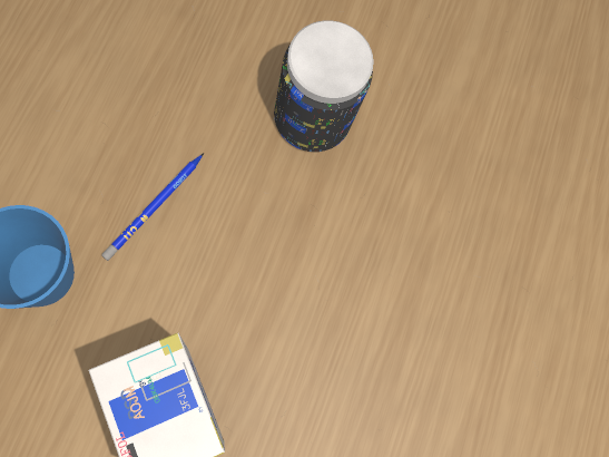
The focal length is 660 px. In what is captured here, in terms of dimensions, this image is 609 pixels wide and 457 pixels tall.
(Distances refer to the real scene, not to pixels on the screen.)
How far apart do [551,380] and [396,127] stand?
0.981 ft

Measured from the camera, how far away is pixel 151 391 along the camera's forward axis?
46.7 centimetres

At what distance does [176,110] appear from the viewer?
689 millimetres

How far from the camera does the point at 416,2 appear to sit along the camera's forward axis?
2.484ft

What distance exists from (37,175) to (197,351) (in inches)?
9.34

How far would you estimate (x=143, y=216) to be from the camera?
647mm

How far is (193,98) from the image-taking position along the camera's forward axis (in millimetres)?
695

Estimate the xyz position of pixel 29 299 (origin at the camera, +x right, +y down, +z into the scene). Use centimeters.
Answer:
(-25.8, 6.6, 61.9)

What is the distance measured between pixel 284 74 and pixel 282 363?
0.27m

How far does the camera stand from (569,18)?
0.78 m

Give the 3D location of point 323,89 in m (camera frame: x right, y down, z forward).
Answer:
(0.016, -0.120, 0.573)

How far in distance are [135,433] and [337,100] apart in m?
0.32

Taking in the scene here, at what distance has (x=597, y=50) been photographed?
0.77 metres

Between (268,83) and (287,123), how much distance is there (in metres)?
0.08

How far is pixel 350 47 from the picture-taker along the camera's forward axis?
1.926 ft

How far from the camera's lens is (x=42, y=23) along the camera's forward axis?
696mm

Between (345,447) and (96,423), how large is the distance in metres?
0.23

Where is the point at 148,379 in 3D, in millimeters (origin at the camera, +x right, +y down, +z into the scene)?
(-110, 107, 469)
